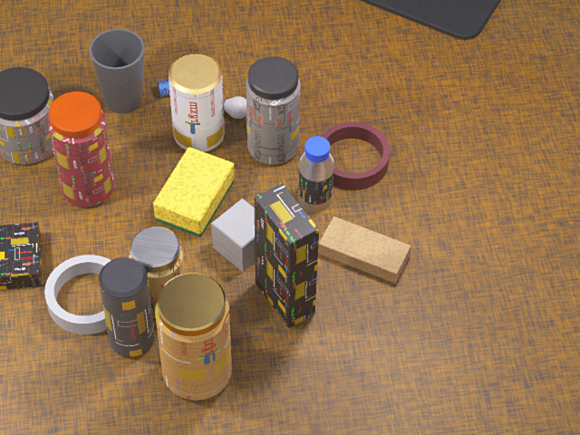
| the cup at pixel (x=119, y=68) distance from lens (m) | 1.75 |
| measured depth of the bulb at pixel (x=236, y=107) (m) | 1.81 |
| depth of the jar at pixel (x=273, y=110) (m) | 1.69 |
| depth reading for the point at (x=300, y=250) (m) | 1.52 |
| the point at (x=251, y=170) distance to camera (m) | 1.78 |
